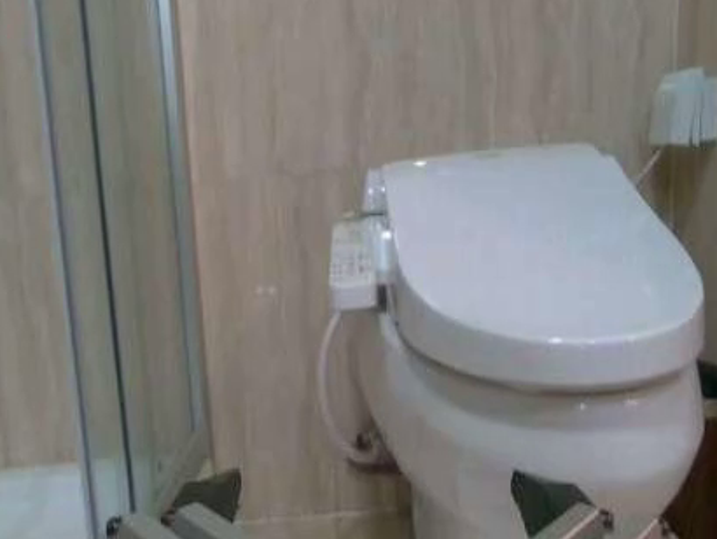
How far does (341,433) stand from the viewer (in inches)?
47.66

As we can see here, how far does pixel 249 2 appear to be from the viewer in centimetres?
115.5

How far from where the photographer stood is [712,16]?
109.7cm

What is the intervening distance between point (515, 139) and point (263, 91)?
0.525 meters

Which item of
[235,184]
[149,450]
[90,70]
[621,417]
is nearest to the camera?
[621,417]

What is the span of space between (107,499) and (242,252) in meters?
0.469

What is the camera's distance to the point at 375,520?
1.236 m

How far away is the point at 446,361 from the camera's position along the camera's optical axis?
0.629 meters

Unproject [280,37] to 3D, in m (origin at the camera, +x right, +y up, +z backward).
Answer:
(-0.160, 0.352, -1.162)

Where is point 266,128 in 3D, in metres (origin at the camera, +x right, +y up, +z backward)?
(-0.190, 0.216, -1.168)

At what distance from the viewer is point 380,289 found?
0.776 m

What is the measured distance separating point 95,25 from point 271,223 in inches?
17.55

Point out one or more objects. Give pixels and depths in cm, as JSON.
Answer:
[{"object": "small dark bin", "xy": [714, 473], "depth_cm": 98.6}]

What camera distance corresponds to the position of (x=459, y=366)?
0.618 m

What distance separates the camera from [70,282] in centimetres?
76.8

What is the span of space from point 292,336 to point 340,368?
11.4 cm

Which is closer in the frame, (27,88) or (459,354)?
(459,354)

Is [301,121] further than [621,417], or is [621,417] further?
[301,121]
